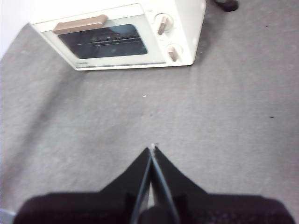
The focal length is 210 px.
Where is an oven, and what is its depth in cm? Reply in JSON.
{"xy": [181, 46], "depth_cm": 44.5}
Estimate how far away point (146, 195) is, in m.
0.107
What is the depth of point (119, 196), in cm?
5.7
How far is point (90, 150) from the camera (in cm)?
50.1
